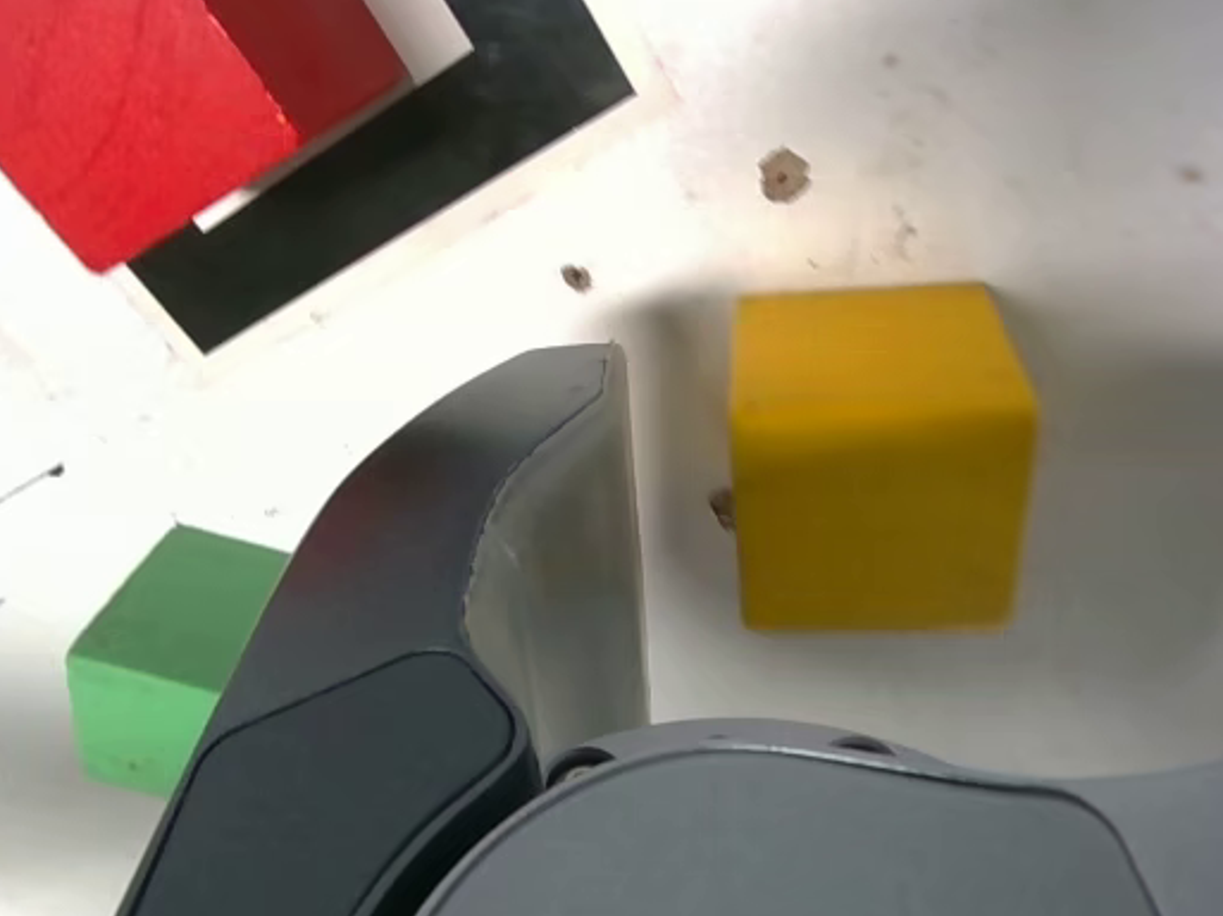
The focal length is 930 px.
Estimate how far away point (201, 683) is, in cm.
17.4
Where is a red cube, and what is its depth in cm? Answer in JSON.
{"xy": [141, 34], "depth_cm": 10.8}
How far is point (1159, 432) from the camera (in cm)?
16.3
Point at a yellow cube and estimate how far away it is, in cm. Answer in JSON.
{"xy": [885, 404], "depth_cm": 12.6}
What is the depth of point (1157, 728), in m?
0.200
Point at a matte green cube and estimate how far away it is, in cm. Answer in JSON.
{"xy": [149, 671], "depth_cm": 17.4}
